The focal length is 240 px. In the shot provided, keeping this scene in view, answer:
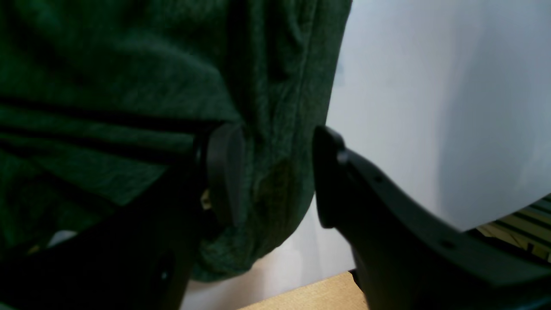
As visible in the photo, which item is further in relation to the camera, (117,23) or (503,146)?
(503,146)

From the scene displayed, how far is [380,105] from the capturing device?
15.0 cm

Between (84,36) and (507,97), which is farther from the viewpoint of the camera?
(507,97)

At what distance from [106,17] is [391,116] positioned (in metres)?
0.162

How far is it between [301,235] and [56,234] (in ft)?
0.410

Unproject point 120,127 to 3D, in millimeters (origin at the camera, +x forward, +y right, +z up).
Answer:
(107, -71, 13)

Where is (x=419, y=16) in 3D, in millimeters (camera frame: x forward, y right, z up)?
(146, 89, 87)

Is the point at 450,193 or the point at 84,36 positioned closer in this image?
the point at 84,36

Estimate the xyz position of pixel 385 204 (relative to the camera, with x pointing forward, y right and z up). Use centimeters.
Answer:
(6.2, 2.9, -1.3)

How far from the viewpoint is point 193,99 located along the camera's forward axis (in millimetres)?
110

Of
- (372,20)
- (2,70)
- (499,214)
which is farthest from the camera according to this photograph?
(499,214)

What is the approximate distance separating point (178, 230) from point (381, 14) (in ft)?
0.515

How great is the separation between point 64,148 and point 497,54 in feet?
0.873

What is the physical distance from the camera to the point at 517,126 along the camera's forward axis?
0.181 m

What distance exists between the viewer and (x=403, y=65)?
0.149 m

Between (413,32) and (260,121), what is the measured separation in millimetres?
116

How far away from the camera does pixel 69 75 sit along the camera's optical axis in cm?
9.9

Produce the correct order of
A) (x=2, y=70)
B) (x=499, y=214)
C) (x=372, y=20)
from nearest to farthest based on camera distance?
1. (x=2, y=70)
2. (x=372, y=20)
3. (x=499, y=214)

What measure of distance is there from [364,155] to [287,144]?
6.2 cm

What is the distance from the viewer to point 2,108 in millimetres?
95

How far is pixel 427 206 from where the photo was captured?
172 mm

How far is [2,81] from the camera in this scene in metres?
0.093

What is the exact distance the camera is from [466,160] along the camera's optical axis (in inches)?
6.87
